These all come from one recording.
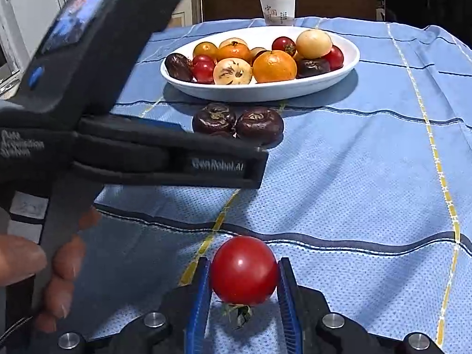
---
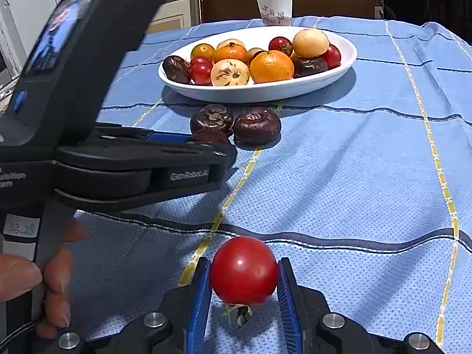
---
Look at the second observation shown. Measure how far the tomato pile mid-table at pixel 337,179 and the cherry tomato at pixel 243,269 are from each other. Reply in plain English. I get 12.2 cm.
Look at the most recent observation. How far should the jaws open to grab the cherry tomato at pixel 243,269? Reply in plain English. About 2.8 cm.
